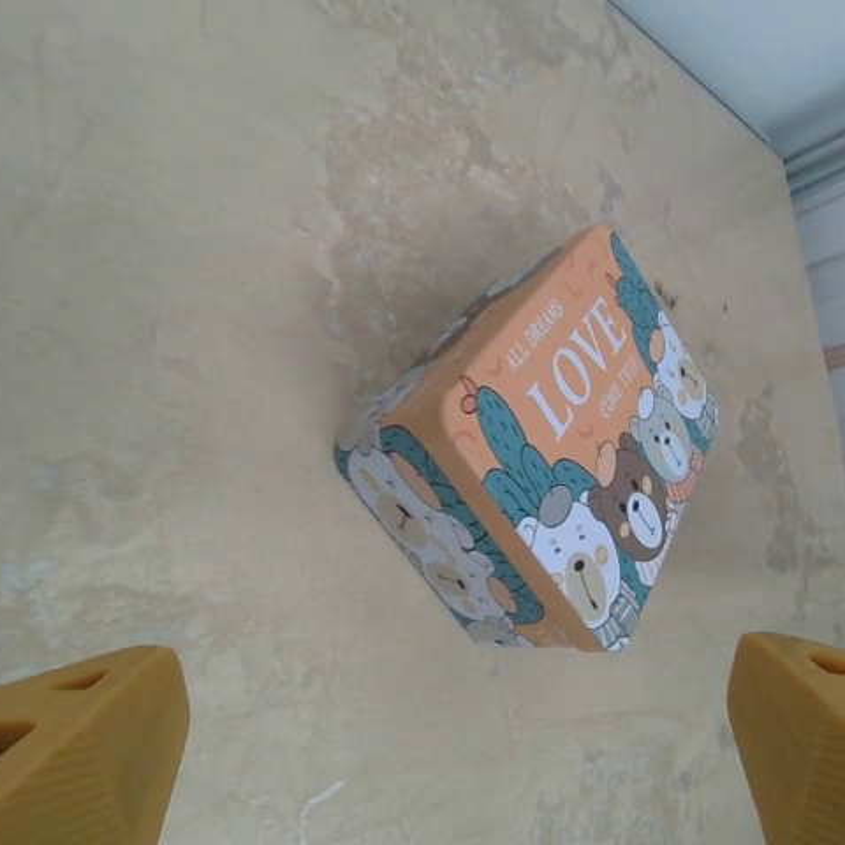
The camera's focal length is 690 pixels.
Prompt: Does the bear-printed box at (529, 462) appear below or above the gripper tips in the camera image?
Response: above

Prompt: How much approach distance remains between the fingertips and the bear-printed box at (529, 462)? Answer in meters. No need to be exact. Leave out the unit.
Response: 0.16

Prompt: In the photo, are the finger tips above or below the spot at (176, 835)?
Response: above

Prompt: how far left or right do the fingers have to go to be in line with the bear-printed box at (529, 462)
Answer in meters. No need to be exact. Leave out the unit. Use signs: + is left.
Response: -0.03

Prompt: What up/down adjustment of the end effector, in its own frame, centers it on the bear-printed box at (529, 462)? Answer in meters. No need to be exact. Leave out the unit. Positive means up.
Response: -0.06

